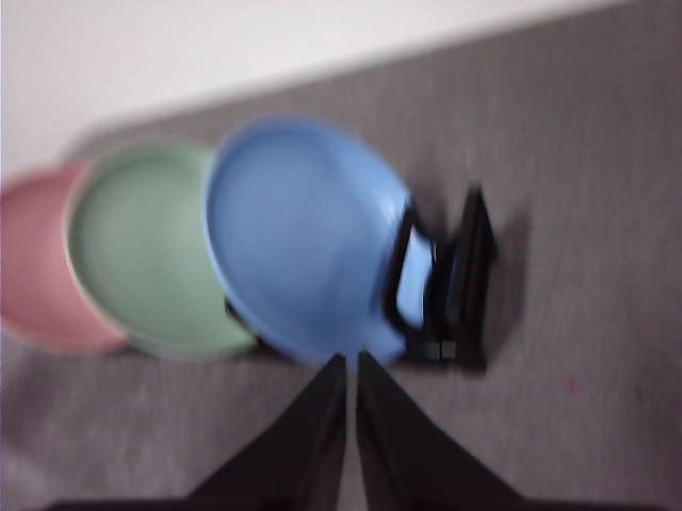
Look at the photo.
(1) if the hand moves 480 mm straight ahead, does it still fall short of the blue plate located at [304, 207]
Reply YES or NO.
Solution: NO
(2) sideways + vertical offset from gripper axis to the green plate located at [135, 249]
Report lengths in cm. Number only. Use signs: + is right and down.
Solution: (-17.8, 7.0)
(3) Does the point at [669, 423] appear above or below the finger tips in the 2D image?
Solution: below
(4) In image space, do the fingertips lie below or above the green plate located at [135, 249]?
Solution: below
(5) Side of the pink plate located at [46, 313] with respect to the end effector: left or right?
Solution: left
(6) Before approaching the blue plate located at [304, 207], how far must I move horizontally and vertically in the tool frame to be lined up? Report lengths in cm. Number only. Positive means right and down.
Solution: (-3.7, 3.2)
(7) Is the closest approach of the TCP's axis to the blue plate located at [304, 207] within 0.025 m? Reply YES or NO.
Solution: NO
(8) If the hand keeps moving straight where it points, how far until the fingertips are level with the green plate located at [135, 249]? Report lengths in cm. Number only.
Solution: 27.1
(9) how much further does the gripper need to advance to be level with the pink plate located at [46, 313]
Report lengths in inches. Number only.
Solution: 11.6
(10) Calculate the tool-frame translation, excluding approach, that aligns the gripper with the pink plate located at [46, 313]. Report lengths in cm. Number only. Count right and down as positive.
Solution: (-28.2, 14.2)
